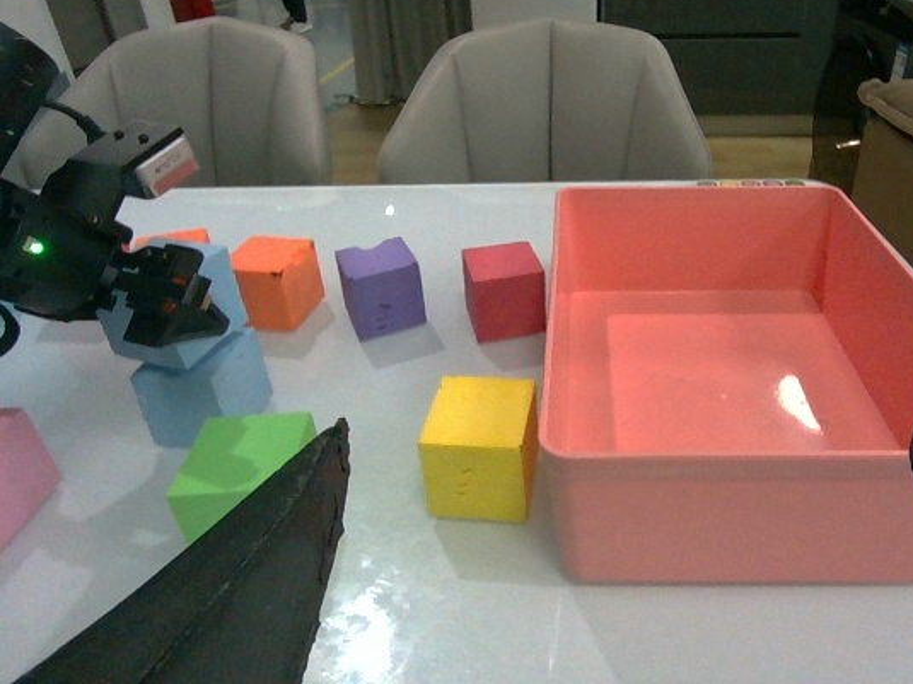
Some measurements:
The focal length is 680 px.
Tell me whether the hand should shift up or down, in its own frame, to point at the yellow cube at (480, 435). Down
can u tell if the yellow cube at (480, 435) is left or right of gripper left
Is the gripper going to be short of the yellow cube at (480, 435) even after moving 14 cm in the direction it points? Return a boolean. True
